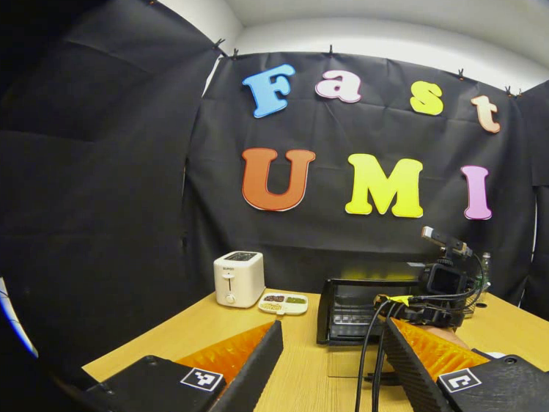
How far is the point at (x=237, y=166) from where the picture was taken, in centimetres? Roughly 97.8 centimetres from the viewpoint.
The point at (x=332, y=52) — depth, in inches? 39.0 inches.
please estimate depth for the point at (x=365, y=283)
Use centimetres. Somewhere near 39.7 centimetres.
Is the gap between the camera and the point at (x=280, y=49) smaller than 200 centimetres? Yes
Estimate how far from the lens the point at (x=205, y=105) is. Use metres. Somewhere near 0.978 metres.
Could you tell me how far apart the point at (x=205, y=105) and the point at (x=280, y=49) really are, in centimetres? ~58.3 centimetres
